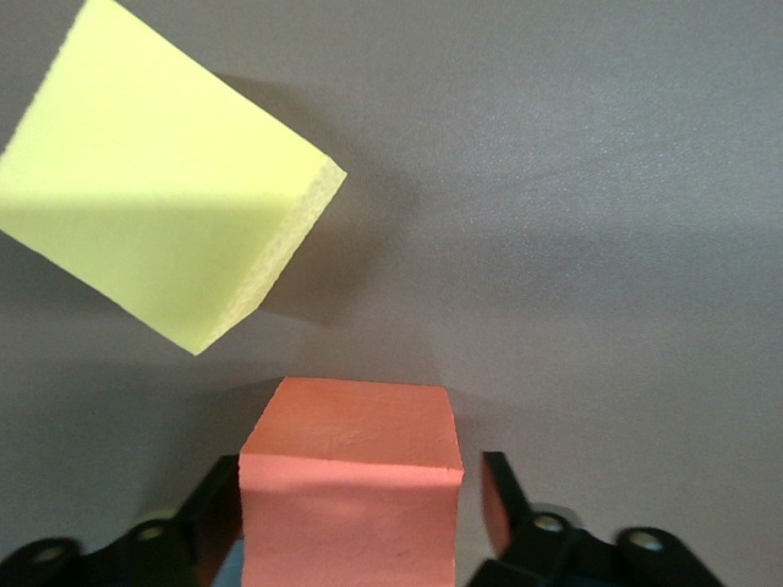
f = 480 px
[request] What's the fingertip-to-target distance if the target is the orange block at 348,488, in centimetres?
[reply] Close to 4.3 centimetres.
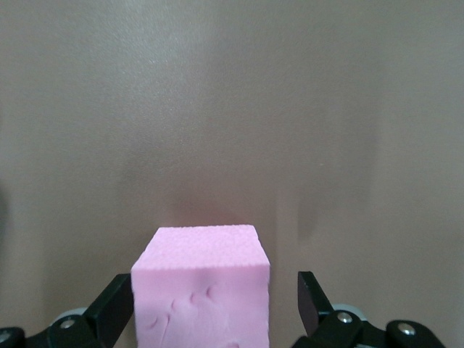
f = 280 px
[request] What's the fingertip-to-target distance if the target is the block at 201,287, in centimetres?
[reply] Close to 4.9 centimetres.
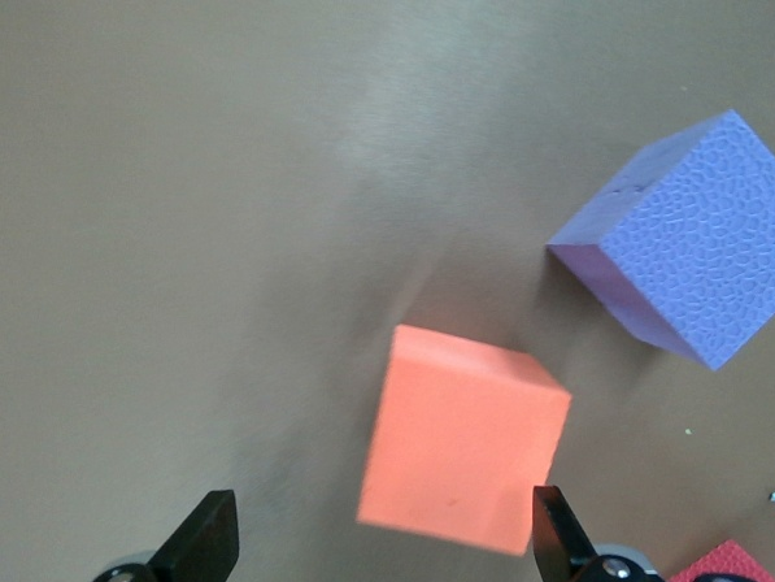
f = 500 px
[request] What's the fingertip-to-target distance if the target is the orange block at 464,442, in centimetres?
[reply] Close to 3.2 centimetres.
